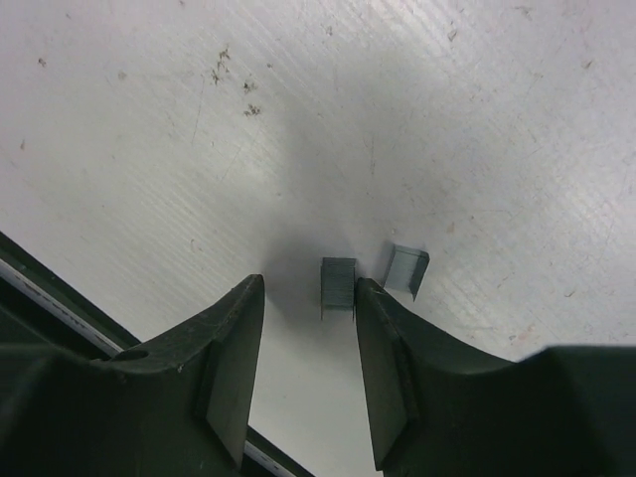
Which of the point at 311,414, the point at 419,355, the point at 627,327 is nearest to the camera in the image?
the point at 419,355

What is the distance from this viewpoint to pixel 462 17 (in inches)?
4.41

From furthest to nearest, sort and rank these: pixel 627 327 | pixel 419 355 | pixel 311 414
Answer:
pixel 311 414, pixel 627 327, pixel 419 355

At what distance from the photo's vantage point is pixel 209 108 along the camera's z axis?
0.132 metres

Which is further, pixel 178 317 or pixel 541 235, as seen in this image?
pixel 178 317

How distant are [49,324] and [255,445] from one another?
0.382 ft

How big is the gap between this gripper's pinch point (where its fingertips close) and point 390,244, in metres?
0.034

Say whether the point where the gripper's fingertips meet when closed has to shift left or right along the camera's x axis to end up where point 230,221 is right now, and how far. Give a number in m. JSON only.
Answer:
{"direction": "left", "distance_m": 0.029}

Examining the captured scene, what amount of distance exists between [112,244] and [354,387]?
11.8 centimetres

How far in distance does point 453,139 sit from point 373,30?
0.042 metres

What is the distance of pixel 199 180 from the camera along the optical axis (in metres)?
0.143

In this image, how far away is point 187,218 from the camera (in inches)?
5.88

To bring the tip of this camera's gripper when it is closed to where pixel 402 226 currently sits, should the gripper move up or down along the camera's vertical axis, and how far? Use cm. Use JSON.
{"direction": "up", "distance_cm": 2.3}

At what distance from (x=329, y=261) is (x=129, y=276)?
0.085 metres

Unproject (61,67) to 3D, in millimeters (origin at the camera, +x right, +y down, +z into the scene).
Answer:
(-88, -58, 133)

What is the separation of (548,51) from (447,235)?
63 mm

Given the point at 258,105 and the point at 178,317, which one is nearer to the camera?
the point at 258,105

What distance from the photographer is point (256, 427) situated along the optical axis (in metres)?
0.189

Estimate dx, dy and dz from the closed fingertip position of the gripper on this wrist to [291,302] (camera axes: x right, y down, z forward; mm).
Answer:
(-7, 8, 9)

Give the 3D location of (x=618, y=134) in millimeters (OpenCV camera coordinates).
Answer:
(93, -31, 119)

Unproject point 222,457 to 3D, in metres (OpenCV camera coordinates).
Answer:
(-0.021, 0.049, 0.086)

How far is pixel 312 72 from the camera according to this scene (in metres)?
0.123

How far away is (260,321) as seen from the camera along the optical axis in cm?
14.8

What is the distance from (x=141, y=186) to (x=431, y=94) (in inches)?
4.24

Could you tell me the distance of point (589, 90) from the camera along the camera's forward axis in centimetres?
11.5

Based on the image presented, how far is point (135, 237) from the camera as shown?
0.156m

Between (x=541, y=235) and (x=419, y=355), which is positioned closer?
(x=419, y=355)
